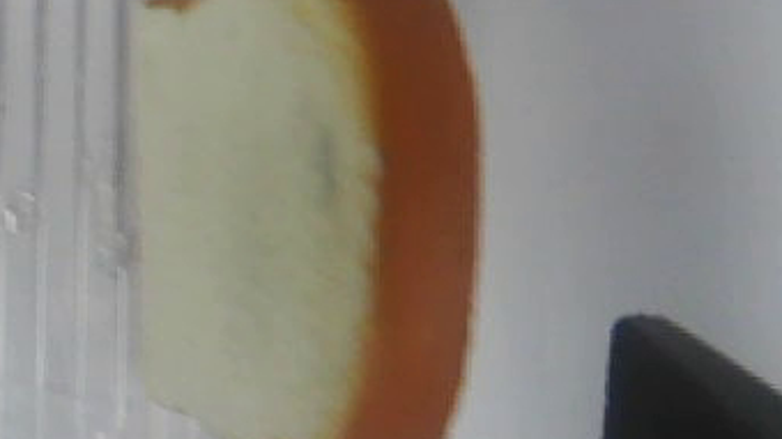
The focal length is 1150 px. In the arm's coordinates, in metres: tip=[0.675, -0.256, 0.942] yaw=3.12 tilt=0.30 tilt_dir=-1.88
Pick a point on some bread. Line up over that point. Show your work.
Bread: at (307, 99)
Going straight down, the gripper lands at: (165, 190)
Error right in the picture ≈ 0.023 m
Error up in the picture ≈ 0.027 m
Picture right, in the arm's axes = (cos(yaw), sin(yaw)) = (cos(3.12), sin(3.12)) = (-1.000, 0.022)
Picture up, in the arm's axes = (-sin(yaw), cos(yaw)) = (-0.022, -1.000)
Move = error right × picture right + error up × picture up = 0.023 × (-1.000, 0.022) + 0.027 × (-0.022, -1.000) = (-0.024, -0.026) m
New position = tip + move = (0.675, -0.256) + (-0.024, -0.026) = (0.651, -0.282) m
Length of the move = √((-0.024)² + (-0.026)²) = 0.035 m
Lined up before the move (within 0.02 m)? 0.035 ≥ 0.02, so no
